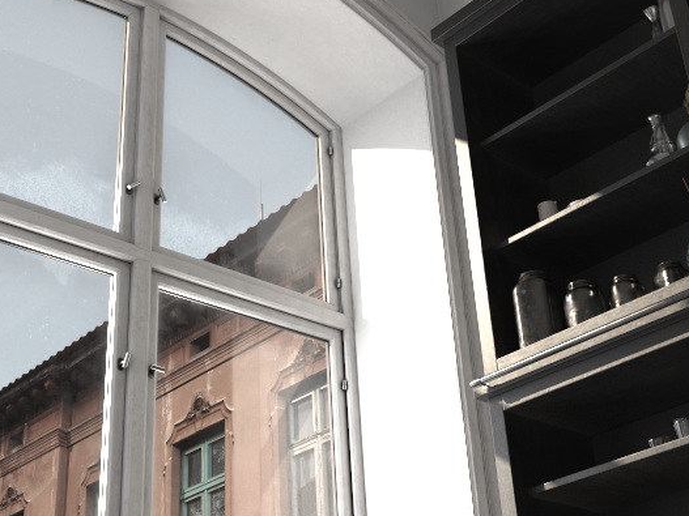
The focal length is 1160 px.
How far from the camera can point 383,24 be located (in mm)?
4201

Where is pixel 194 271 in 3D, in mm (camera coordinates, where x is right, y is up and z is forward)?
(-488, -42, 3761)

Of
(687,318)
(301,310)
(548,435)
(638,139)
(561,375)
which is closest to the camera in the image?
(687,318)

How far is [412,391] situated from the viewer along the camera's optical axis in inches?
152

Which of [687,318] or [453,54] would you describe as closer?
[687,318]

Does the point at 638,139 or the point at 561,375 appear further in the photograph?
the point at 638,139

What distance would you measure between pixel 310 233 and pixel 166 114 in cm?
70

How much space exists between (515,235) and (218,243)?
1.08m

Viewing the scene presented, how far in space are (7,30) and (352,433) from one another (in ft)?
5.75

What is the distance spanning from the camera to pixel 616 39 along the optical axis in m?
3.74

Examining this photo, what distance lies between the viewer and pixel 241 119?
4.27m

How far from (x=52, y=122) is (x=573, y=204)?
1643mm

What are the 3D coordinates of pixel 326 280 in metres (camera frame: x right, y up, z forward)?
(-0.07, -0.08, 4.24)

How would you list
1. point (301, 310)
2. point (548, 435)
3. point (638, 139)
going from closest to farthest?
point (548, 435) < point (638, 139) < point (301, 310)

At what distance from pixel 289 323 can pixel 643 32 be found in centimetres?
152

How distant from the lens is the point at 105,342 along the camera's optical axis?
347cm

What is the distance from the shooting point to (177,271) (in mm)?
3713

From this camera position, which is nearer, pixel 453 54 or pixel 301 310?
pixel 453 54

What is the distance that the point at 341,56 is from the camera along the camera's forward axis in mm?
4313

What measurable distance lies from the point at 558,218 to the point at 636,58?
500mm

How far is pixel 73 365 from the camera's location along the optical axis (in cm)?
337

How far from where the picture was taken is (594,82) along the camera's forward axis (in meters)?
3.34

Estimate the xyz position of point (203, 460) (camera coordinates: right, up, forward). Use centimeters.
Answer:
(-43, -62, 355)
